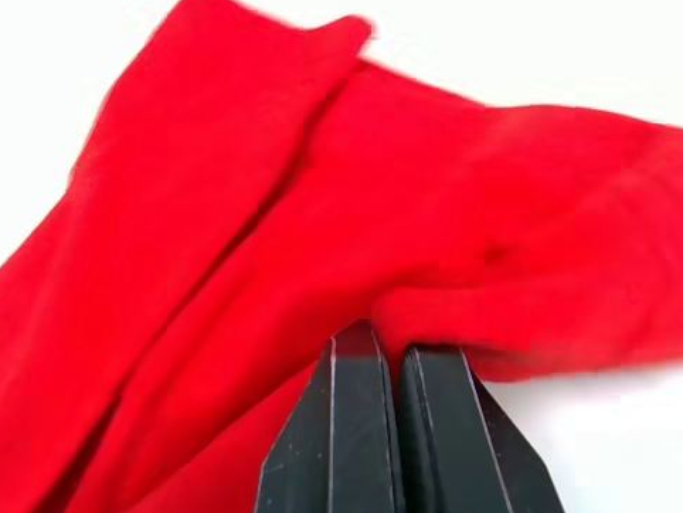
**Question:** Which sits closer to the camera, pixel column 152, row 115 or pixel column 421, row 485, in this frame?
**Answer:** It looks like pixel column 421, row 485 is nearer.

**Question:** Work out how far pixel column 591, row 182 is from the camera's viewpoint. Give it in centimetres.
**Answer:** Around 11.0 centimeters.

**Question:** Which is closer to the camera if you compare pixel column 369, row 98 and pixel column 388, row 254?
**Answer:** Pixel column 388, row 254 is nearer the lens.

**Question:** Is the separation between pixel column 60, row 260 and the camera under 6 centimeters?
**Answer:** no

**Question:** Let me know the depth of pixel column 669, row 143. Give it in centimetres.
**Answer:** Pixel column 669, row 143 sits about 11.6 centimeters away.

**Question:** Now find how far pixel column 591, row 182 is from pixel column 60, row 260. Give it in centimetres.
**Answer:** approx 11.1 centimeters

